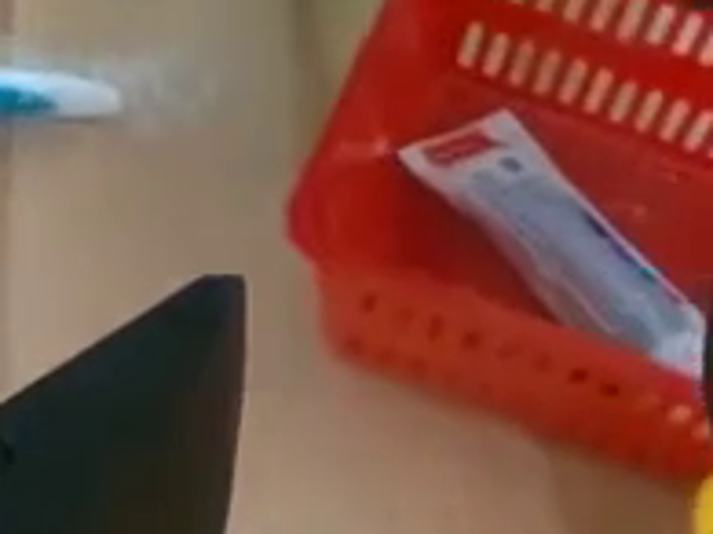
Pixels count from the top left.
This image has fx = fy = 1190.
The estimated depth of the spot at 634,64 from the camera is 294 mm.
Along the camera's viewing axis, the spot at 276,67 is 310 mm out.
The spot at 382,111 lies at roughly 260 mm from the camera.
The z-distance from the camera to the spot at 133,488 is 74 mm.
